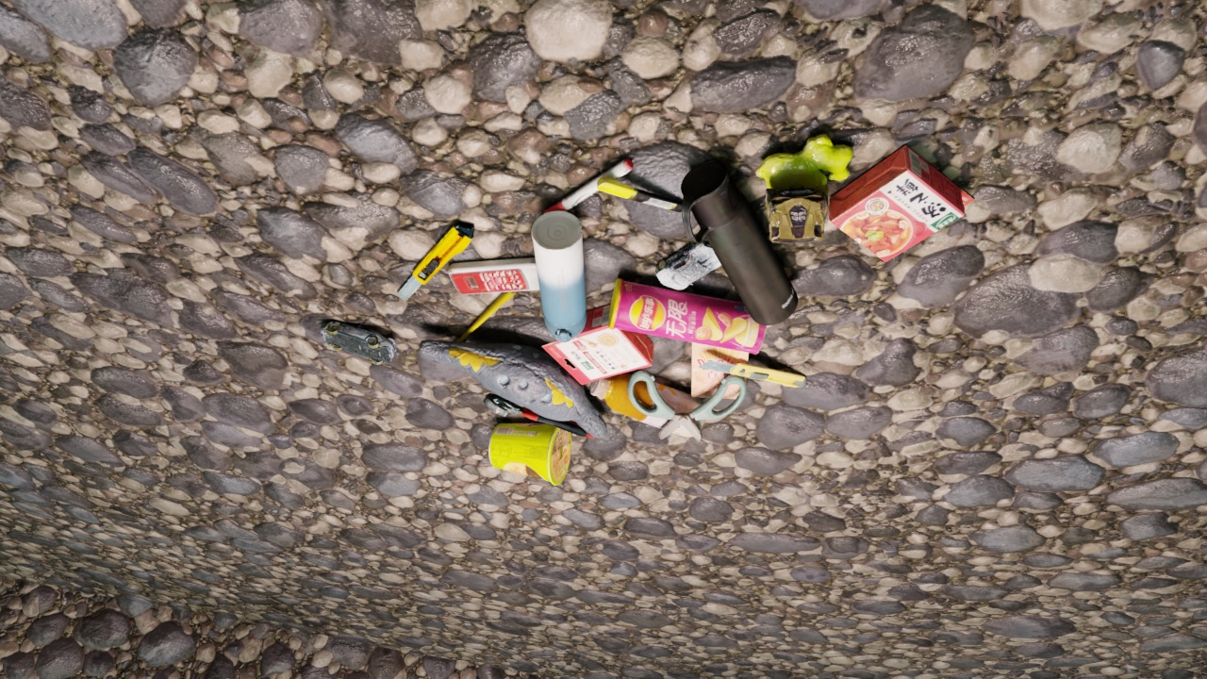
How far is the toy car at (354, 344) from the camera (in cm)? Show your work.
Opposite edges: (321, 326), (396, 353)
Actual span across the view ≈ 12.6 cm
Span in pixels = √((396 - 321)² + (353 - 326)²) = 80 px
Focal length ≈ 870 px
Depth = focal length × actual span / span in pixels = 870 × 12.6 / 80 = 137.0 cm
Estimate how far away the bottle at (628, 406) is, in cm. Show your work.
Opposite edges: (589, 388), (700, 430)
Actual span across the view ≈ 18.9 cm
Span in pixels = √((700 - 589)² + (430 - 388)²) = 119 px
Depth = focal length × actual span / span in pixels = 870 × 18.9 / 119 = 138.2 cm
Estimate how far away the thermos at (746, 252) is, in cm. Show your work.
Opposite edges: (692, 165), (784, 320)
Actual span across the view ≈ 22.5 cm
Span in pixels = √((784 - 692)² + (320 - 165)²) = 180 px
Depth = focal length × actual span / span in pixels = 870 × 22.5 / 180 = 108.8 cm
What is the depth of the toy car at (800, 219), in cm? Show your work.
Opposite edges: (766, 214), (827, 214)
Actual span across the view ≈ 7.2 cm
Span in pixels = 827 - 766 = 61 px
Depth = focal length × actual span / span in pixels = 870 × 7.2 / 61 = 102.7 cm
